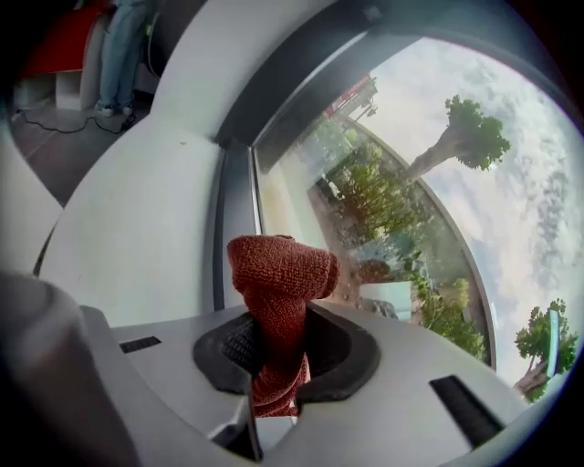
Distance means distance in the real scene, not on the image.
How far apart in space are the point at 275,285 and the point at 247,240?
0.03 meters

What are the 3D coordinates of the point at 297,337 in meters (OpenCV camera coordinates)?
(0.005, 0.070, 0.076)

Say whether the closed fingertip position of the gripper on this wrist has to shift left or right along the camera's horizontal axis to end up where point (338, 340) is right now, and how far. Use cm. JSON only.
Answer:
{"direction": "right", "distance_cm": 3.3}

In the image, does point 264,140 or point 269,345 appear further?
point 264,140

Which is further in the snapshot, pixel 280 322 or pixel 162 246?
pixel 162 246

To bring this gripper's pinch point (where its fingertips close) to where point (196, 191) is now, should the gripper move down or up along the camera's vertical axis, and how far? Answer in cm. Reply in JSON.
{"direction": "up", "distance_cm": 13.6}

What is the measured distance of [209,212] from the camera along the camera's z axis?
10.41 inches

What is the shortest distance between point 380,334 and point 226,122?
52.8cm

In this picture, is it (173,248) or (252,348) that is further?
(173,248)

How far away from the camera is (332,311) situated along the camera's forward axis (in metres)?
0.08

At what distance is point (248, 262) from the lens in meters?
0.07

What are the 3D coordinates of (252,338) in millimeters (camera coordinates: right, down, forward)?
(-24, 70, 74)

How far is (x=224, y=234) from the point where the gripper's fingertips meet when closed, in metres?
0.15

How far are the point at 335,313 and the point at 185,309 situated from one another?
0.21m

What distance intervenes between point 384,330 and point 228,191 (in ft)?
1.00

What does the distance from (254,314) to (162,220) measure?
24.3cm

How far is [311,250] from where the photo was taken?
0.09 metres

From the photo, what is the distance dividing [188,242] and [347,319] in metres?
0.26

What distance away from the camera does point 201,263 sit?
21.0cm

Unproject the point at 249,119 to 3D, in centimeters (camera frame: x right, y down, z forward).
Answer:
(-12.4, -34.1, 35.0)

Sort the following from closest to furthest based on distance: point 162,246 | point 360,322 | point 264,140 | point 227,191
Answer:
point 360,322 → point 162,246 → point 227,191 → point 264,140

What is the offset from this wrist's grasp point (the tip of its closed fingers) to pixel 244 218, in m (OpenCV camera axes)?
(-0.081, -0.074, 0.150)

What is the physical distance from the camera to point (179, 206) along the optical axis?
225mm

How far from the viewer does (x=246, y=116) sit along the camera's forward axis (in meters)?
0.34

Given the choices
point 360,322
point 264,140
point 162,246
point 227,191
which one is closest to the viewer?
point 360,322

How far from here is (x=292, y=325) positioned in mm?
75

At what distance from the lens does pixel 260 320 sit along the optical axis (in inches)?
2.91
